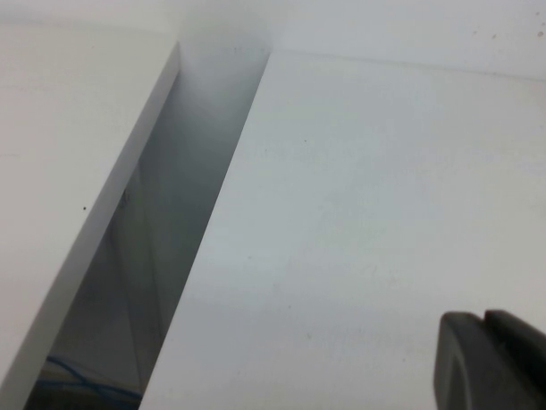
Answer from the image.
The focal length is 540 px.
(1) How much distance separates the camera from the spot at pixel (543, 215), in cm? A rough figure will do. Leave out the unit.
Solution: 38
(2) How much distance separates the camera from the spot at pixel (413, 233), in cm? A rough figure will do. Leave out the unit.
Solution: 36
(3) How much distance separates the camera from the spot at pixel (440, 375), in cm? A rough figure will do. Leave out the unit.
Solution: 11
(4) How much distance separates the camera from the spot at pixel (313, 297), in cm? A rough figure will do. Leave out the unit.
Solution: 31
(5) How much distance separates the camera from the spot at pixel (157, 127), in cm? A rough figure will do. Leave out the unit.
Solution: 64
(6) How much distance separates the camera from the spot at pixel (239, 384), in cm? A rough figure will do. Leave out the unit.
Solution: 27
